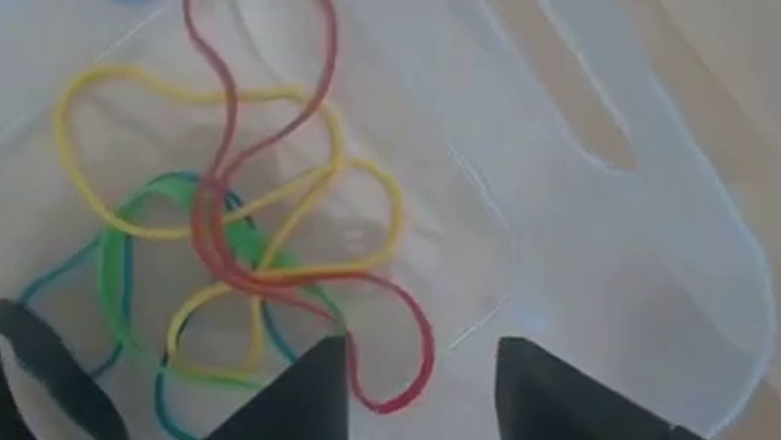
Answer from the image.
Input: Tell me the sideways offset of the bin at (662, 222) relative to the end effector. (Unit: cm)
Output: right: 8.5cm
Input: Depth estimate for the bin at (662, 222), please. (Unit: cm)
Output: 20.4cm
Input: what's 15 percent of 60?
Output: it's 9
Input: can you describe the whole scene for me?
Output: a see-through, whitish plastic container with a slot-shaped opening near its edge sits on a tan surface. some thin stretchy loops in different colours lie tangled inside it. dark gripper fingers poke in from the bottom of the view, and the image is a bit blurry.
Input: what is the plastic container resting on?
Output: a tan or beige surface
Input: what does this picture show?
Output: a close-up of several colourful rubber bands in a translucent plastic container, with dark gripper parts at the bottom edge.
